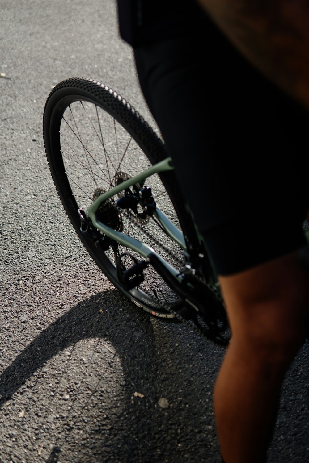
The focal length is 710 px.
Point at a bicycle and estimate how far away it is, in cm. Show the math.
Location: (130, 205)
Edges: (60, 83), (217, 344)
Apparent span = sqrt((217 - 60)**2 + (344 - 83)**2) = 305 px
Physical span ~ 79.5 cm
Depth = focal length * physical span / apparent span = 710 * 79.5 / 305 = 185.1 cm
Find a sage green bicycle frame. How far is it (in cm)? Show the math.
Location: (157, 214)
Edges: (121, 183), (174, 276)
Apparent span = sqrt((174 - 121)**2 + (276 - 183)**2) = 107 px
Physical span ~ 26.0 cm
Depth = focal length * physical span / apparent span = 710 * 26.0 / 107 = 172.5 cm
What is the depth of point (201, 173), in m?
1.254
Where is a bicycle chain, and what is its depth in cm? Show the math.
Location: (178, 261)
Edges: (110, 200), (220, 346)
Apparent span = sqrt((220 - 110)**2 + (346 - 200)**2) = 183 px
Physical span ~ 44.5 cm
Depth = focal length * physical span / apparent span = 710 * 44.5 / 183 = 172.7 cm
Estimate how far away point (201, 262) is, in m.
1.584
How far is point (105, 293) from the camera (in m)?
2.044
